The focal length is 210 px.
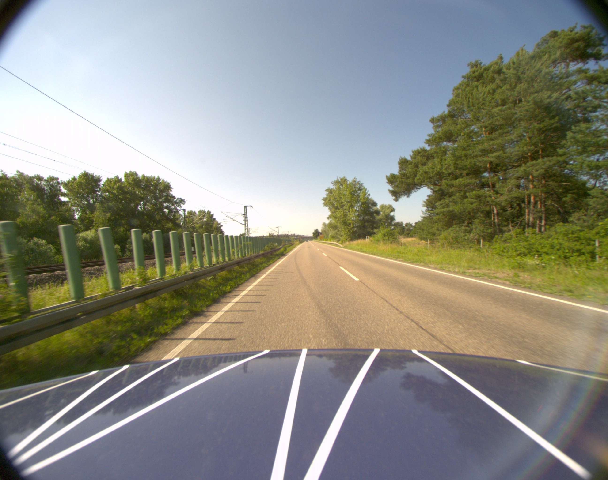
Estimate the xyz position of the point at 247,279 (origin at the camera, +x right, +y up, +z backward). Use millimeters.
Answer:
(-2401, -1567, -8910)

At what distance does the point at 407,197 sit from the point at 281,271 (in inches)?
812

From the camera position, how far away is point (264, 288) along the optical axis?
25.0 feet

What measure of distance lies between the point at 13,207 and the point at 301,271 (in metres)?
64.5

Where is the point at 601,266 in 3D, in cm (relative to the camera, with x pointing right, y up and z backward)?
(967, -80, -697)

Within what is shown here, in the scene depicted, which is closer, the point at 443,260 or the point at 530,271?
the point at 530,271

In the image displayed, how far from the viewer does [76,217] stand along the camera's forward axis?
6353cm

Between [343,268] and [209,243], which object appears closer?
[209,243]

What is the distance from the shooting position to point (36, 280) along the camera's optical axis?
1158 centimetres

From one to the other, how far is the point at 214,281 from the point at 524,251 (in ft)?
43.3

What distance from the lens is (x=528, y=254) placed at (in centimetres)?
919

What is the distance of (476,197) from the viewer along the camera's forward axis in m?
13.4

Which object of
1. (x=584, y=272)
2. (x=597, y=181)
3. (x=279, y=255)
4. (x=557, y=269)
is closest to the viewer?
(x=584, y=272)

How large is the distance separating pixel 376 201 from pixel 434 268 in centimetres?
6314

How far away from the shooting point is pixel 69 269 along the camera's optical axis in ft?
10.8

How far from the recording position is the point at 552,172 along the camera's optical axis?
11517 mm

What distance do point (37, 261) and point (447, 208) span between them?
169 feet

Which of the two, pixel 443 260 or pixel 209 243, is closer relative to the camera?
pixel 209 243

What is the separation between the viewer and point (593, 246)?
7505 millimetres

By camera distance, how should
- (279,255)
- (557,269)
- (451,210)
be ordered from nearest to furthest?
(557,269) → (451,210) → (279,255)

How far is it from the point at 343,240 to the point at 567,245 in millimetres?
45893

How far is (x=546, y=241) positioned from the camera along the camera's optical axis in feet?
30.6

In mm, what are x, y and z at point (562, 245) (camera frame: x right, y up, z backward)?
(10158, -145, -8424)
